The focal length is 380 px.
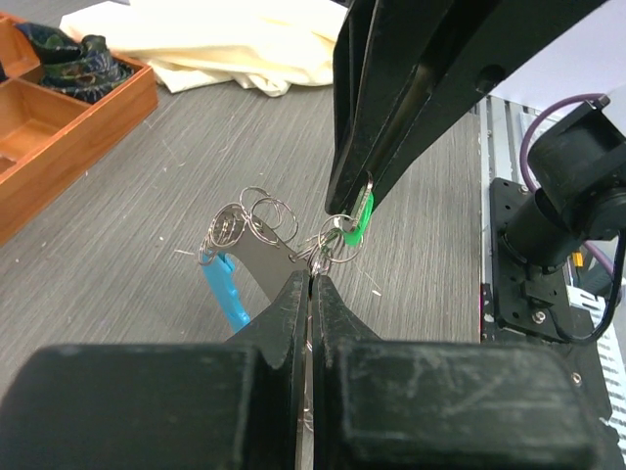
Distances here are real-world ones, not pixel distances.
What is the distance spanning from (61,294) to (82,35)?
31.0 cm

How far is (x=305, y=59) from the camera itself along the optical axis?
1.597 ft

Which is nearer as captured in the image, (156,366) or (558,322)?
(156,366)

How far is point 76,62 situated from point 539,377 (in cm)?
44.1

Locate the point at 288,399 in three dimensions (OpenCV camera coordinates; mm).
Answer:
(-4, 23, 54)

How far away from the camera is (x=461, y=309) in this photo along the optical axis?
34.4cm

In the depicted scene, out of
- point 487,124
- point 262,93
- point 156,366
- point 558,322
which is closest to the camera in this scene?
point 156,366

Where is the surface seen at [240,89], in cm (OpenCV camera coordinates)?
(-9.4, -18.9, 49.2)

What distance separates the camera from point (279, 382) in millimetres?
46

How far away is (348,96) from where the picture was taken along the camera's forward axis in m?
0.165

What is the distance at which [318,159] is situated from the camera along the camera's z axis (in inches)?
17.15

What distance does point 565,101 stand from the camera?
0.370 metres

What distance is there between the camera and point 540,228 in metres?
0.346

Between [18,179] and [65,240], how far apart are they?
5.7 cm

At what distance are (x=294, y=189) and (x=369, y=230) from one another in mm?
88

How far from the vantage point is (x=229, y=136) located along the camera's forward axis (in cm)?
43.2

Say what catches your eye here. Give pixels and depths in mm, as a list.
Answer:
- key (358, 217): 143 mm

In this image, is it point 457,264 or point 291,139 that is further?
point 291,139
